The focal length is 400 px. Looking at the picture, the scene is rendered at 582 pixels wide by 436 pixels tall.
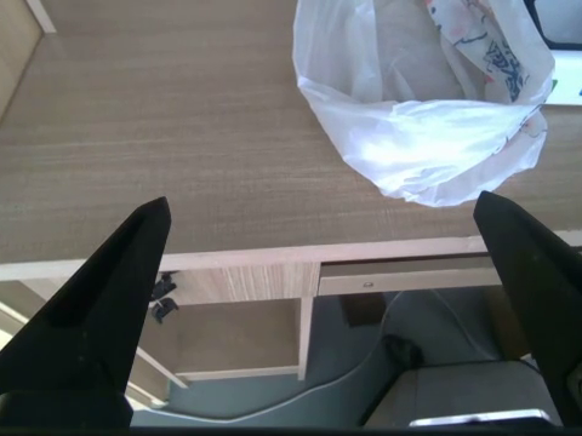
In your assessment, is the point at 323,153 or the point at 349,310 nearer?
the point at 323,153

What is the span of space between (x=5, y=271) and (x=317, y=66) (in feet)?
1.01

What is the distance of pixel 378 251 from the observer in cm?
31.5

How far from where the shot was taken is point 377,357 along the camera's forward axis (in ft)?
2.91

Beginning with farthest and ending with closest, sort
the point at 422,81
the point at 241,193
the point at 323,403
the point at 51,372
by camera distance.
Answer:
the point at 323,403 → the point at 422,81 → the point at 241,193 → the point at 51,372

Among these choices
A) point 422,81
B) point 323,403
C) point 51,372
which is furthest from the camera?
point 323,403

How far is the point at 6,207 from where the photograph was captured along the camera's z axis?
1.049ft

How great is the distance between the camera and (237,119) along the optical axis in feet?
1.25

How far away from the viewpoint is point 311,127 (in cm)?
37.5

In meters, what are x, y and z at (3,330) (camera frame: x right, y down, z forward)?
(-0.272, 0.106, 0.369)

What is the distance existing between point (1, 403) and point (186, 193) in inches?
10.79

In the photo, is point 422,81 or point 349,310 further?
point 349,310

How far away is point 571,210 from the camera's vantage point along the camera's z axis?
0.33m

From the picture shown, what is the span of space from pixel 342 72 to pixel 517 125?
0.535 ft

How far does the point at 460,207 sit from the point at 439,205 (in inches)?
1.35

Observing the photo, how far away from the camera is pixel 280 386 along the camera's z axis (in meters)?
0.85

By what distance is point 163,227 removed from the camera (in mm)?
123

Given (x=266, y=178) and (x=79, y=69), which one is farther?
(x=79, y=69)

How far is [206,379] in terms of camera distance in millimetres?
859

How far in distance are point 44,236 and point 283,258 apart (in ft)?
0.61

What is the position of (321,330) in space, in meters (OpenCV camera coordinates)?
(0.070, 0.261, 0.931)

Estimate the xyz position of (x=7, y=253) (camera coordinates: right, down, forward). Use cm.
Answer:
(-21.4, 2.7, 29.7)

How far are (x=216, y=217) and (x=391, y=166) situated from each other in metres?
0.14
